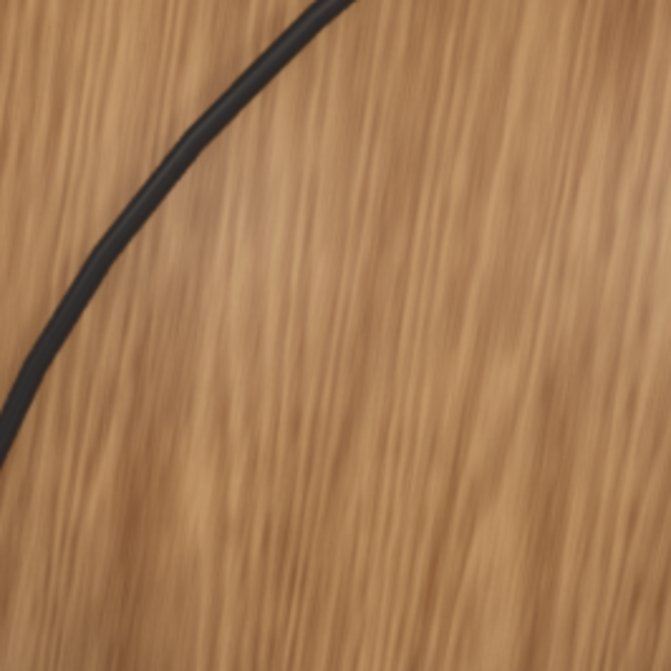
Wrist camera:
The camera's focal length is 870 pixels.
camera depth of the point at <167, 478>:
16.9 centimeters
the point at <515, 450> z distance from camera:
16.3 centimeters
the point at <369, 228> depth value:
17.1 centimeters
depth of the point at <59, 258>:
17.6 centimeters
